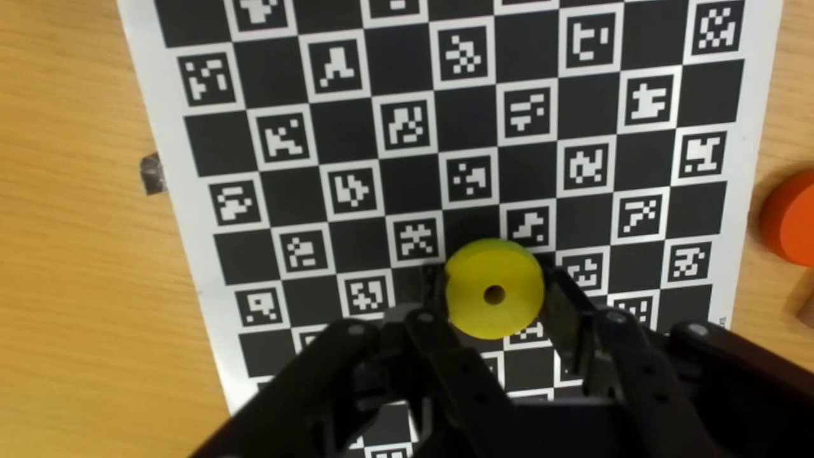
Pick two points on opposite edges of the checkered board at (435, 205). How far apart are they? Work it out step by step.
Real span ≈ 19.9 cm
Endpoints: (173, 205), (747, 205)
Span in pixels = 747 − 173 = 574 px
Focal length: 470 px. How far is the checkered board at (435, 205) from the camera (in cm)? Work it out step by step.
Depth = focal length × real span / span in pixels = 470 × 19.9 / 574 = 16.3 cm
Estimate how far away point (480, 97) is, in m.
0.149
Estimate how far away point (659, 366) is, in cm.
9.8
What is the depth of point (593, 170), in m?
0.159
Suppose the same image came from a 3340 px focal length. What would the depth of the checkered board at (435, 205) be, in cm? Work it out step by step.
Depth = focal length × real span / span in pixels = 3340 × 19.9 / 574 = 115.8 cm
